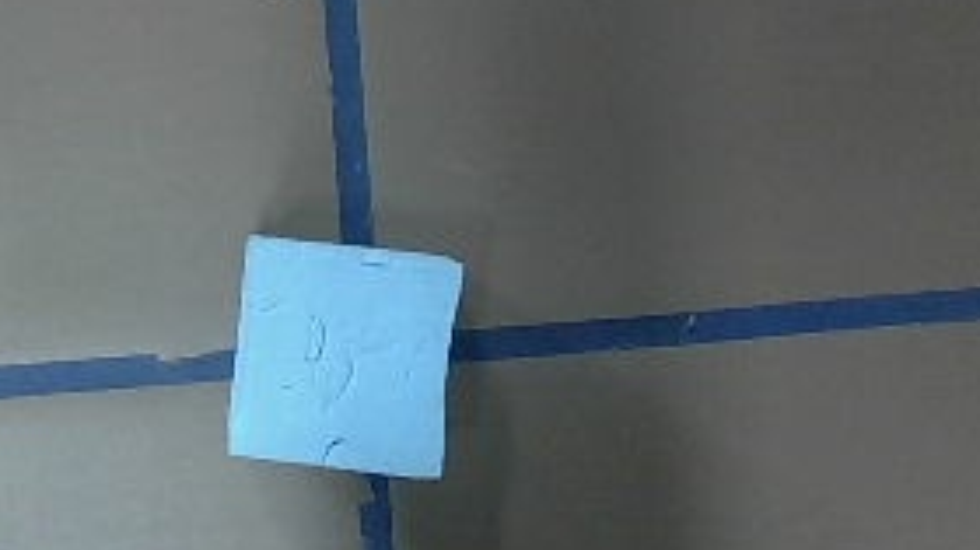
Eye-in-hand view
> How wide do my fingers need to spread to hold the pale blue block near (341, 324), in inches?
2.3 inches
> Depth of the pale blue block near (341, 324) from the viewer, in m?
0.456 metres
